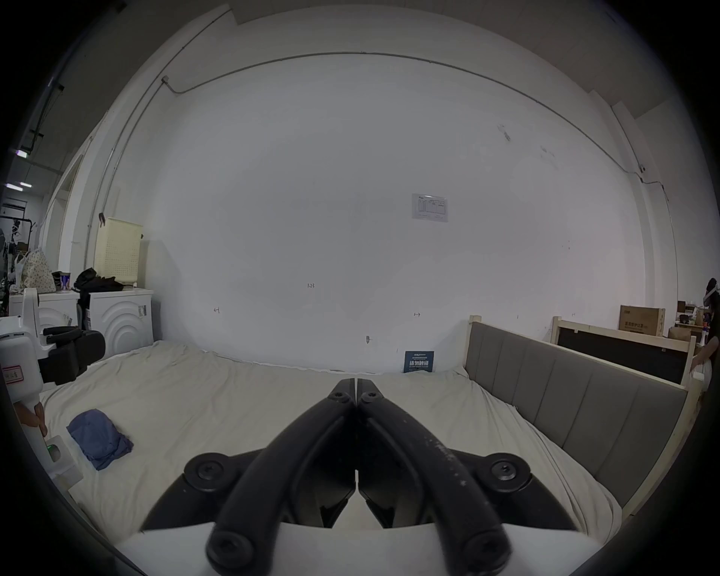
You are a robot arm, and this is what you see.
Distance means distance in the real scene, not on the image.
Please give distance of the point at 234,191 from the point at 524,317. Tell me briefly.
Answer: Somewhere around 215.0 centimeters.
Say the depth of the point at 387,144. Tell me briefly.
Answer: Roughly 116.9 centimeters.
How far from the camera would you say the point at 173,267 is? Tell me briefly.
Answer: Around 117.2 centimeters.
